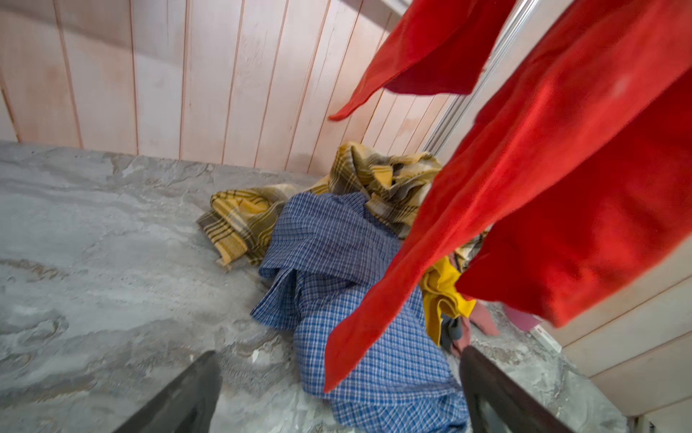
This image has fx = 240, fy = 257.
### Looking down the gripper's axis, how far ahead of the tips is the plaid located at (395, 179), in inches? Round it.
13 in

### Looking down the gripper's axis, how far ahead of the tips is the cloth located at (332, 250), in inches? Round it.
8 in

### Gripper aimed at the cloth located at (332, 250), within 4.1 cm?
no

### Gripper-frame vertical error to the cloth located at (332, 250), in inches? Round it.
down: 3 in

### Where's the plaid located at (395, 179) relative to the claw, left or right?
right

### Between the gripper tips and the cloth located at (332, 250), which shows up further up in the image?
the cloth located at (332, 250)

